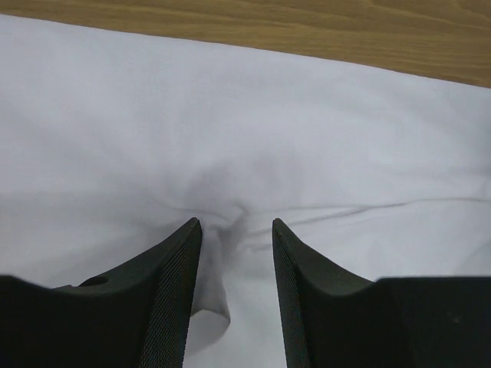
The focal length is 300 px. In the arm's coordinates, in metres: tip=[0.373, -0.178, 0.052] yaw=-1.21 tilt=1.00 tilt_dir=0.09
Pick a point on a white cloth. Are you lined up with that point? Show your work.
White cloth: pixel (133, 134)
Spot straight below the gripper: (216, 222)
Error right in the image ≈ -0.047 m
Error up in the image ≈ 0.049 m
Image right, in the arm's axes = (cos(yaw), sin(yaw)) = (cos(-1.21), sin(-1.21)) = (0.353, -0.936)
Image up, in the arm's axes = (-sin(yaw), cos(yaw)) = (0.936, 0.353)
Move = error right × image right + error up × image up = -0.047 × (0.353, -0.936) + 0.049 × (0.936, 0.353) = (0.029, 0.061) m
Goal = tip + move = (0.373, -0.178) + (0.029, 0.061) = (0.402, -0.117) m
Distance to move = √(0.029² + 0.061²) = 0.068 m
Lined up (within 0.02 m)? 0.068 ≥ 0.02, so no
